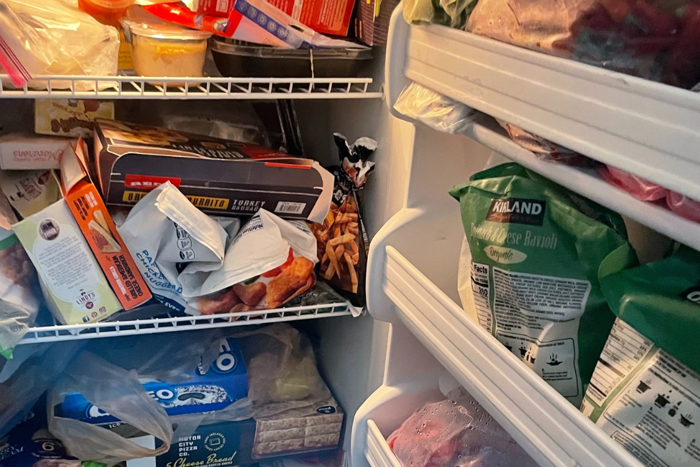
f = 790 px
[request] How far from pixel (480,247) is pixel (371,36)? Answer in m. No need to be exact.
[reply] 0.47 meters
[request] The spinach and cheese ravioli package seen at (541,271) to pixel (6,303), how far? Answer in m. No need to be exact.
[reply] 0.75 meters
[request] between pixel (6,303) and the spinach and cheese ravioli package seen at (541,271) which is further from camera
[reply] pixel (6,303)
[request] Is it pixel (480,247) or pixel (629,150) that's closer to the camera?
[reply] pixel (629,150)
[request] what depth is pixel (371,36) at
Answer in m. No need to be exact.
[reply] 1.15 meters
